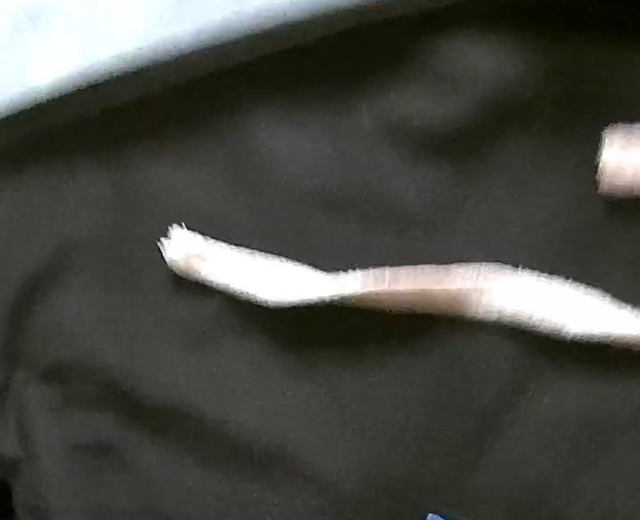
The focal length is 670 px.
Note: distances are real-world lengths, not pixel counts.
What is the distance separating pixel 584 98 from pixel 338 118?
7.5 centimetres

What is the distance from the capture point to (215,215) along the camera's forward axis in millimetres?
216

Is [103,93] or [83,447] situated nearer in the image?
[83,447]

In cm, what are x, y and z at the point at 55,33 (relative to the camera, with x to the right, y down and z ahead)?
(-11.4, -10.6, 27.7)

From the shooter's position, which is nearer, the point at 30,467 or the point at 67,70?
the point at 30,467

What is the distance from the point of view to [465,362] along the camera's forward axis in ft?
0.574

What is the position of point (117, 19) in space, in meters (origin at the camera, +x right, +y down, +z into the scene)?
(-0.081, -0.103, 0.264)

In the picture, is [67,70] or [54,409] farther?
[67,70]

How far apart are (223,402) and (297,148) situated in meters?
0.082

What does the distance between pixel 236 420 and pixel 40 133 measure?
0.147 metres

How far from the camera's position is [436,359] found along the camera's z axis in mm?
178

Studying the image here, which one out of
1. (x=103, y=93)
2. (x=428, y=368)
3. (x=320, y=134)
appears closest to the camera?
(x=428, y=368)

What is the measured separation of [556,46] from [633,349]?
8.8 centimetres

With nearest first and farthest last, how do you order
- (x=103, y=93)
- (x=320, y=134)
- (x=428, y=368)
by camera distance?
(x=428, y=368)
(x=320, y=134)
(x=103, y=93)

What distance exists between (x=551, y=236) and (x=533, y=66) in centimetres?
5.1

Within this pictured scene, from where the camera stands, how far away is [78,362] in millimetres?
220

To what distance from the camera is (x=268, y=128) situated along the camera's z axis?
8.57 inches

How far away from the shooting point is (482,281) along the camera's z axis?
6.93 inches

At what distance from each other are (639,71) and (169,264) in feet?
0.518

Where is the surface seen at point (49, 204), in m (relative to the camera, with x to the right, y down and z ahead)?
(-0.103, -0.023, 0.246)

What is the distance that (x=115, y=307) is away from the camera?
220 mm

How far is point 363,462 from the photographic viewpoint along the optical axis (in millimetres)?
178

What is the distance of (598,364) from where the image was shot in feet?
0.530
